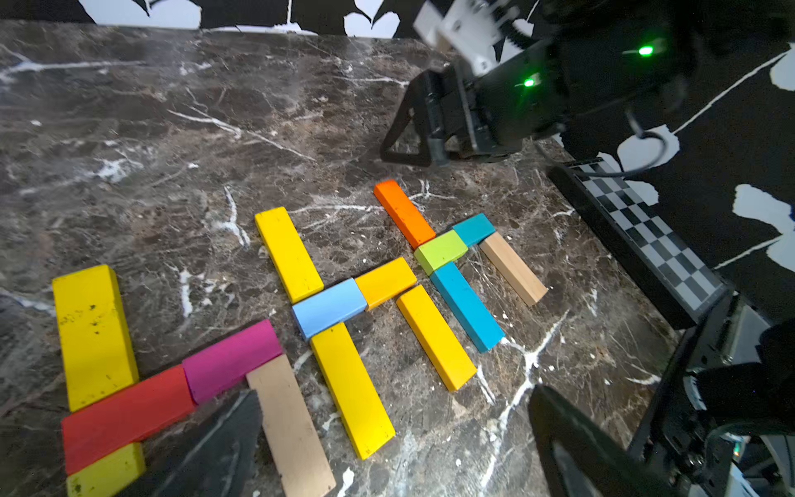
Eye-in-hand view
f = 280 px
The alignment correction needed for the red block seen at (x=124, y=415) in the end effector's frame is sixteen centimetres left and eight centimetres down.
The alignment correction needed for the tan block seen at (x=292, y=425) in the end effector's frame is seven centimetres left and eleven centimetres down.
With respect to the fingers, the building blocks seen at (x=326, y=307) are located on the left.
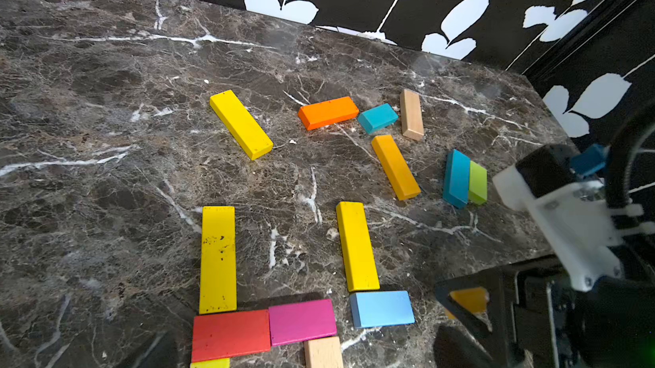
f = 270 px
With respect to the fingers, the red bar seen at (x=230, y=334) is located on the left.
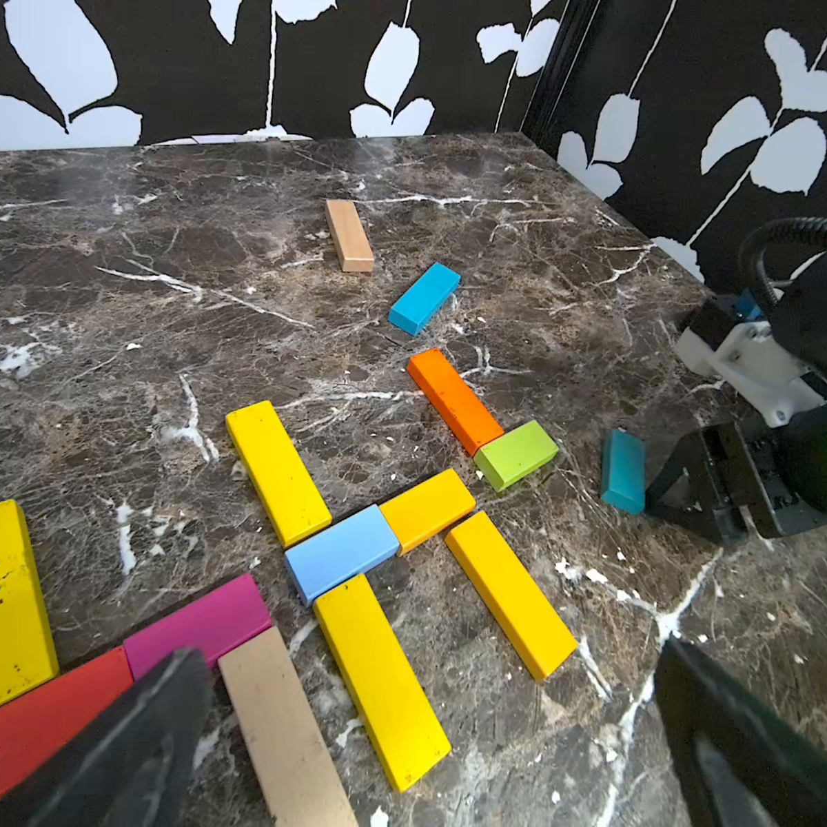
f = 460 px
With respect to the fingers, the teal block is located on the right.
